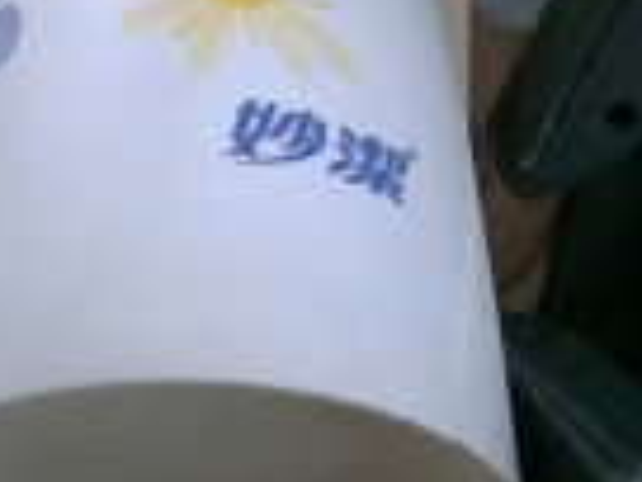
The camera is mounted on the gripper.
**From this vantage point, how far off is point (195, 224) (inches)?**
2.5

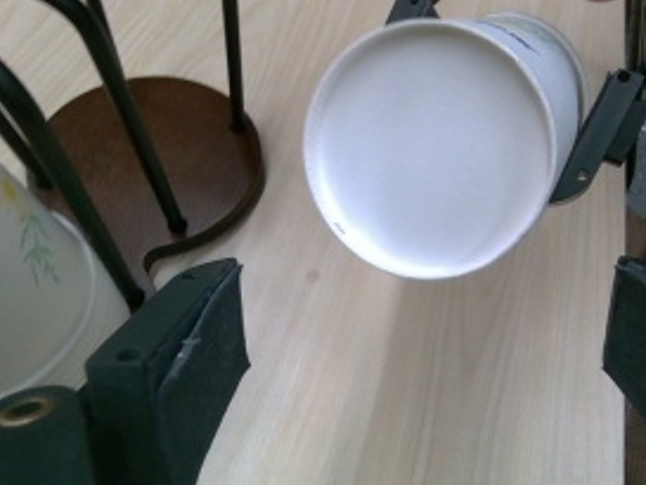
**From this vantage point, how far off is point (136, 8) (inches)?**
13.1

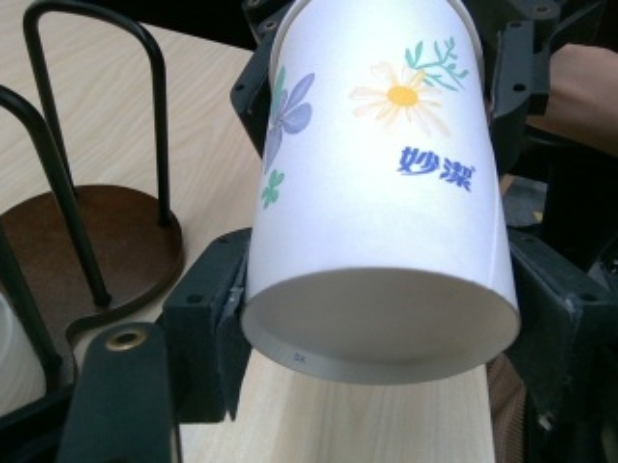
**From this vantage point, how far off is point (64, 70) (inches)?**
16.2

